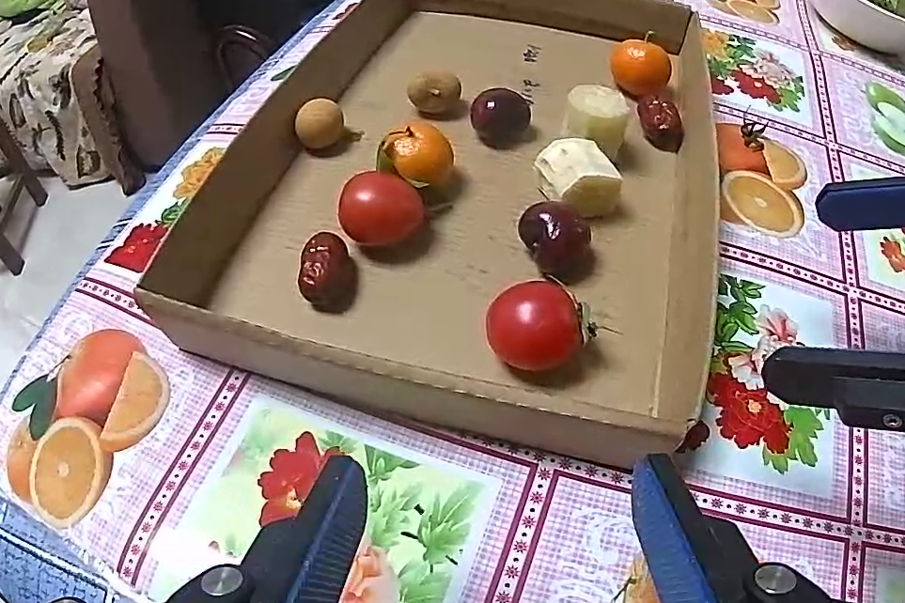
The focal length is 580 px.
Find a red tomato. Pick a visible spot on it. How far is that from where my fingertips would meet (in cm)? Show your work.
Where the fingertips would meet: pixel (497, 468), depth ≈ 13.1 cm
Red tomato: pixel (382, 207), depth ≈ 22.5 cm
Forward = object depth - fingertip depth = 22.5 - 13.1 = 9.4 cm
Right of the fingertips ≈ -4.6 cm
Down from the fingertips ≈ -7.9 cm
Total distance = √(forward² + right² + down²) = √(9.4² + (-4.6)² + (-7.9)²) = 13.1 cm
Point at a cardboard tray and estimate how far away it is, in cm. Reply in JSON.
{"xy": [434, 321], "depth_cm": 22.6}
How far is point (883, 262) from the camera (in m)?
0.258
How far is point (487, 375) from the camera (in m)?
0.213
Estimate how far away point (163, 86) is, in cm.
116.1
